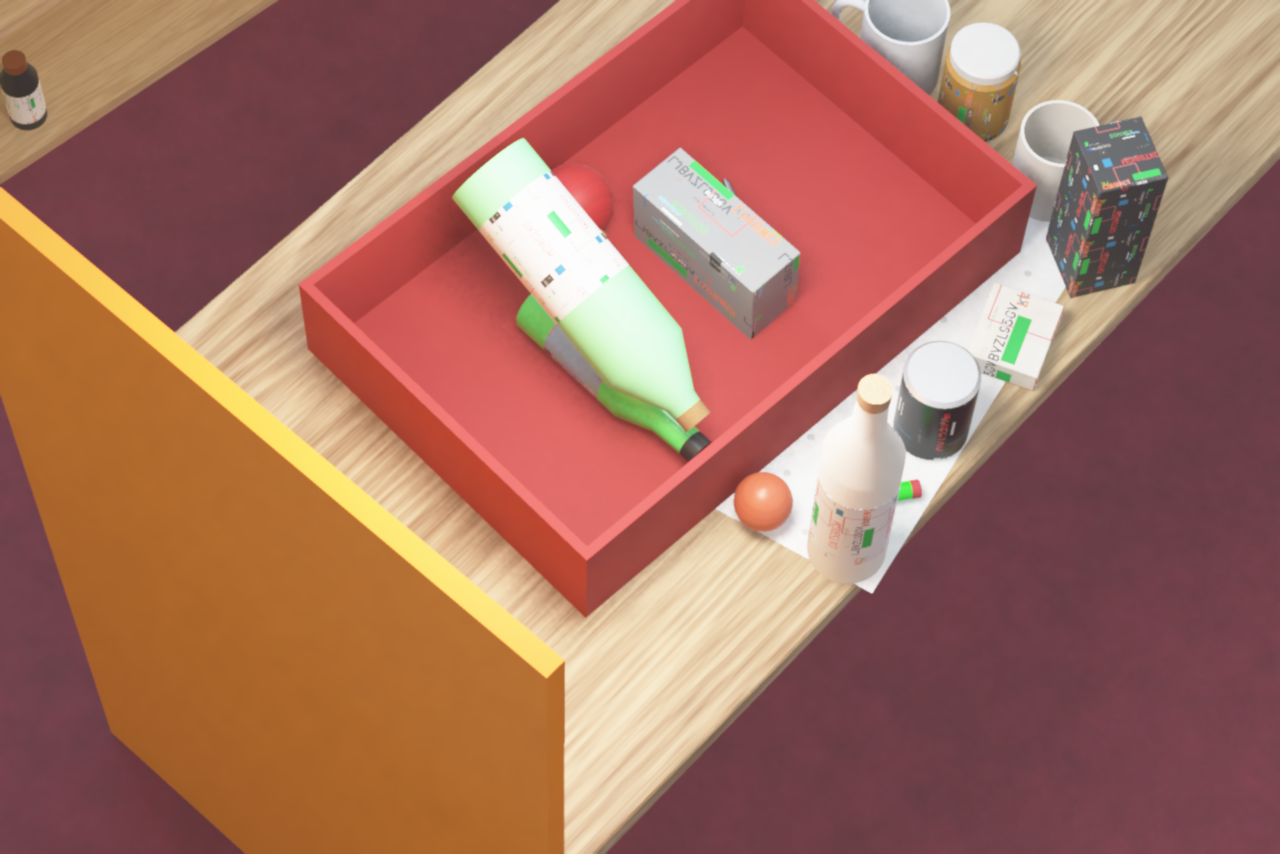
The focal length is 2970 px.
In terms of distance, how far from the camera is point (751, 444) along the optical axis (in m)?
2.792

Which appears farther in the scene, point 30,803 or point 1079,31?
point 30,803

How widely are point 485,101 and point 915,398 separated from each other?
59.3 centimetres

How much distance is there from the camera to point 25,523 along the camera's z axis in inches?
140.50

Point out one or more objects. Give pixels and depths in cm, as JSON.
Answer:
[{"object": "bottle", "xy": [581, 281], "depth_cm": 275.9}, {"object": "box", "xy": [1106, 206], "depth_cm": 282.9}]

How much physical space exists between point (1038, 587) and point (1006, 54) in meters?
0.822

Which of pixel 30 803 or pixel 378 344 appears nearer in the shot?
pixel 378 344

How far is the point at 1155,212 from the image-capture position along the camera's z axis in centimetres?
286.5

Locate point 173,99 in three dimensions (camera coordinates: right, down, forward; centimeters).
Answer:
(-60.9, -42.8, 387.9)

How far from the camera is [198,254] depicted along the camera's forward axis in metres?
3.762

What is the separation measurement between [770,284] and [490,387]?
0.955 feet

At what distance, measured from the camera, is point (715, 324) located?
2.941 metres

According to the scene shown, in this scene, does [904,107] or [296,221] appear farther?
[296,221]

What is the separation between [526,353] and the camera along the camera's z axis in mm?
2919

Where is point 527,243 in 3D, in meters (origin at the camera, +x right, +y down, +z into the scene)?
(-0.105, -0.171, 2.762)

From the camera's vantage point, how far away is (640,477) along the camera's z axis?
2854 millimetres

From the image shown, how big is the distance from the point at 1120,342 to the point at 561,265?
118.4 cm

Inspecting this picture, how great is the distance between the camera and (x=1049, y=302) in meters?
2.933
